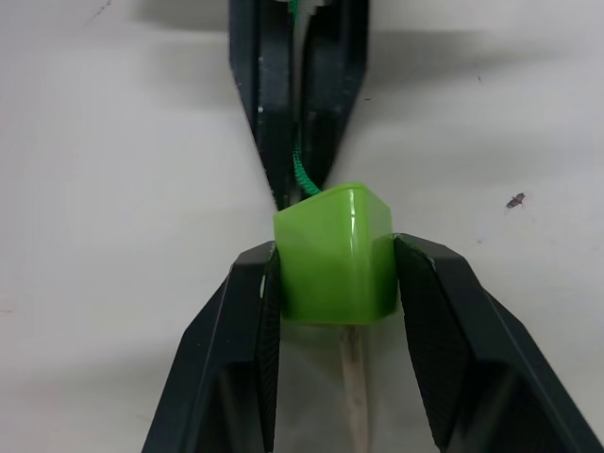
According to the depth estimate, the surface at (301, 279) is 8.8 centimetres from the camera.
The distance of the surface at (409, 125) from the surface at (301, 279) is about 6.0 centimetres.
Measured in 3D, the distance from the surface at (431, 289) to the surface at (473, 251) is 4.2 centimetres.
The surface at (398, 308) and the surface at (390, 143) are 4.8 centimetres apart.
